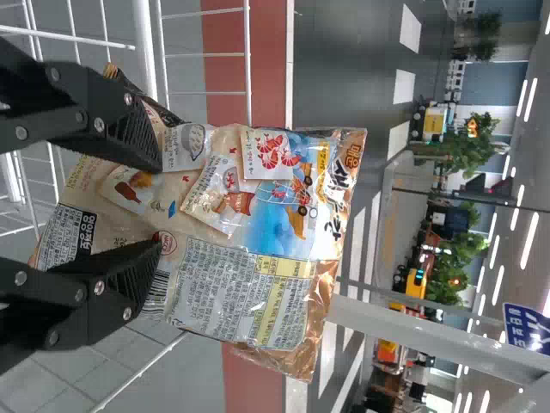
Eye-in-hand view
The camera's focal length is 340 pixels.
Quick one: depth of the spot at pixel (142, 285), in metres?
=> ~0.14 metres.
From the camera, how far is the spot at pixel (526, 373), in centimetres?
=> ~19 centimetres.
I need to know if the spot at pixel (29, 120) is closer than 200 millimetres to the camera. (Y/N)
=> Y.
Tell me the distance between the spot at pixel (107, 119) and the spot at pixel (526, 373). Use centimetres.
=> ~24 centimetres.
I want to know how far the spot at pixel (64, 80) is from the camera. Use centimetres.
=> ~11 centimetres.
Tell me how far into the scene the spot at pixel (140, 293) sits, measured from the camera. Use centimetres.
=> ~14 centimetres.
